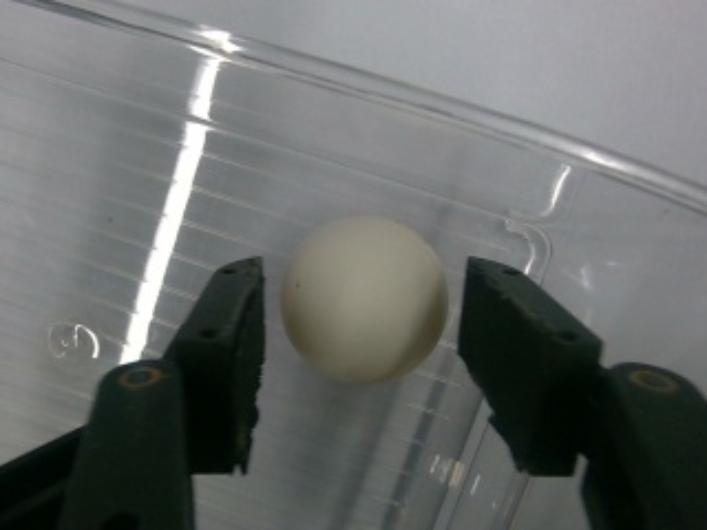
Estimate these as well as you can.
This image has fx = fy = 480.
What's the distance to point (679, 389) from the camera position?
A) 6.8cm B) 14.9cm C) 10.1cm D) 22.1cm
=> A
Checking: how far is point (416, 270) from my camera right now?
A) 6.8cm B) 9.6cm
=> B
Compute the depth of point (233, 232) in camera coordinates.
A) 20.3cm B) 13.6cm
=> B
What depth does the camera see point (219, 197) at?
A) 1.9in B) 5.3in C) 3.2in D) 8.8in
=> B
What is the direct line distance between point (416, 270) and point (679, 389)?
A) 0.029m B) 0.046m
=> B
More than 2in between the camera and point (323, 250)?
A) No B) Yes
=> B
